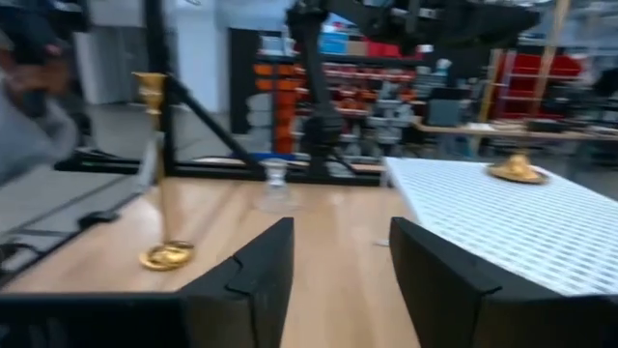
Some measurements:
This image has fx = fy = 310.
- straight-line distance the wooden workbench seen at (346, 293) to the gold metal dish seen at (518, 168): 258 millimetres.
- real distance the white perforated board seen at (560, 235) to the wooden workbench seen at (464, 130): 2175 millimetres.
